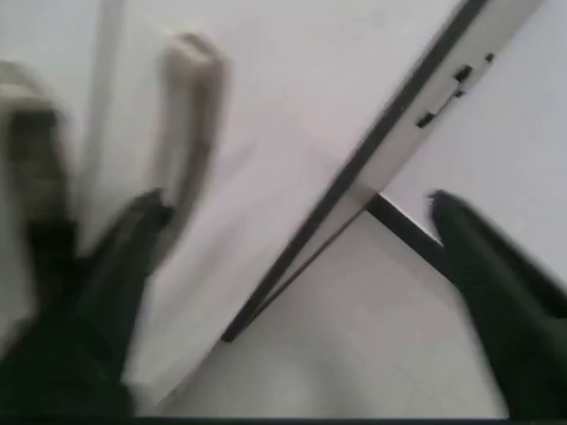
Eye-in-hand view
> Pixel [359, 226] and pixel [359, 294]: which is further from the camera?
Pixel [359, 226]
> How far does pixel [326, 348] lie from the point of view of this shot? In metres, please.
Roughly 0.879 m
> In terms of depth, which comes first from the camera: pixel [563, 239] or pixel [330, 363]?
Pixel [330, 363]
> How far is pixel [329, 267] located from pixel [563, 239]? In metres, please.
Roughly 0.620 m
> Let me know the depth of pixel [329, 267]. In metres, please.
Roughly 1.040 m
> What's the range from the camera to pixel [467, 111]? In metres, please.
Roughly 1.015 m
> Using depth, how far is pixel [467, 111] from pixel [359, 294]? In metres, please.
Roughly 0.548 m
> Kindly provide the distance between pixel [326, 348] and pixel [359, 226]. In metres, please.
Roughly 0.441 m
